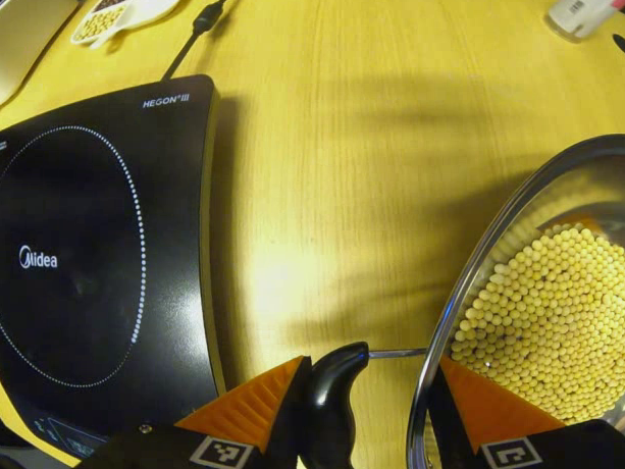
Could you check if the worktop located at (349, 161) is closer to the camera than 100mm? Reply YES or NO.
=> NO
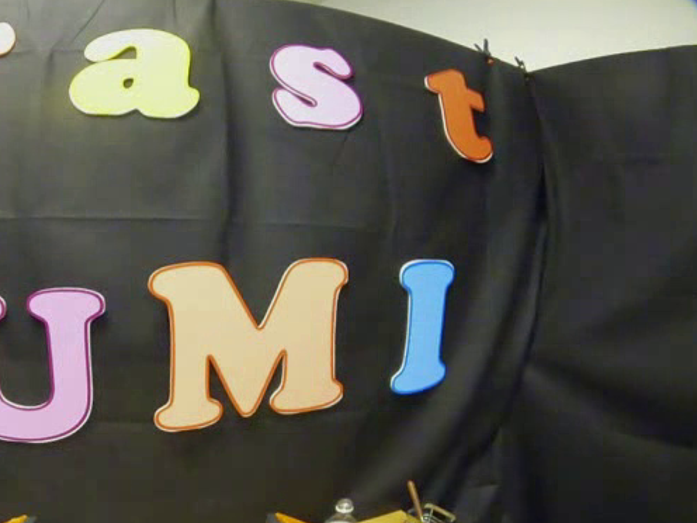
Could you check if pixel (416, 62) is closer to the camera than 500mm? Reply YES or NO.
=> NO
